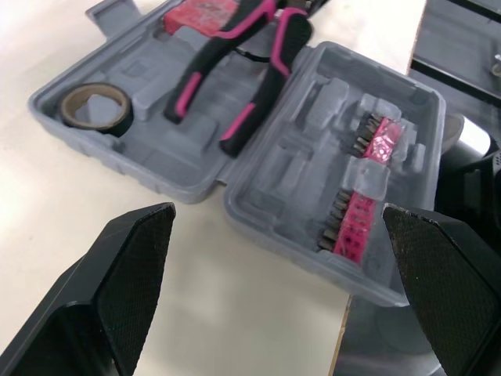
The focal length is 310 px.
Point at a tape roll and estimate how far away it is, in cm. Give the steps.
Location: (77, 97)
Endpoints: (62, 99), (132, 114)
Size in the image = √((132 - 62)² + (114 - 99)²) = 72 px
True size ≈ 4.4 cm
Distance = focal length · true size / size in the image = 310 · 4.4 / 72 = 18.9 cm
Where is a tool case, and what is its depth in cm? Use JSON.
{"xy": [290, 172], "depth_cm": 20.5}
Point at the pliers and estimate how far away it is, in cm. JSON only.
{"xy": [253, 15], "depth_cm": 18.9}
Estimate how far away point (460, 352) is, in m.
0.065
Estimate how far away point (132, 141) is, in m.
0.195
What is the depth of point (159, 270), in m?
0.088
